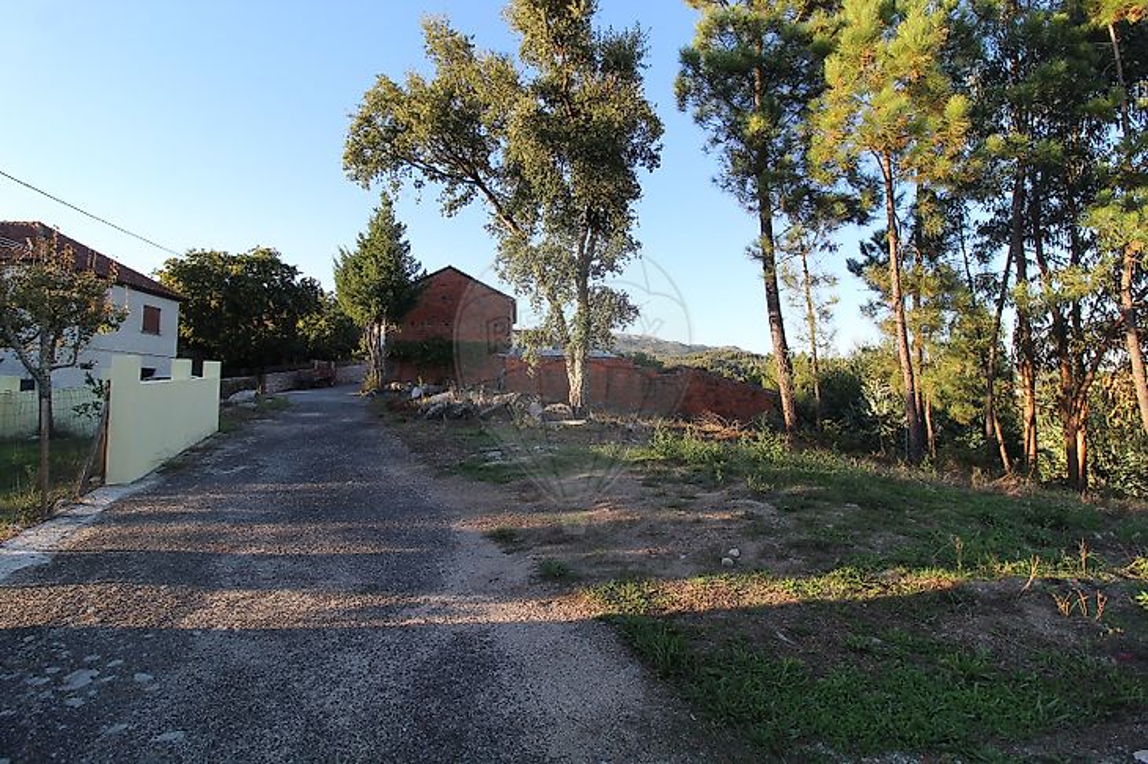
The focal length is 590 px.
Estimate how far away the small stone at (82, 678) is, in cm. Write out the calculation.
Edge pixels: (60, 688), (97, 671)
Real span ≈ 21.1 cm
Span in pixels = √((97 − 60)² + (688 − 671)²) = 41 px
Distance = focal length × real span / span in pixels = 590 × 21.1 / 41 = 303.6 cm
